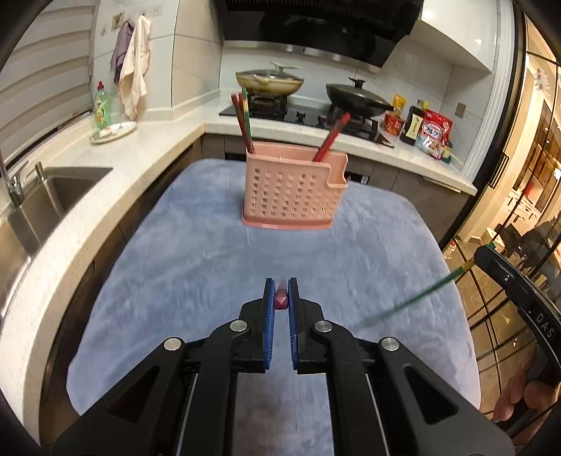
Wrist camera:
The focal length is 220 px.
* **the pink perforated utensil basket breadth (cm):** 18
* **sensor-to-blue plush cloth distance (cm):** 31
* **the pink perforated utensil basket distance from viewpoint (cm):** 37
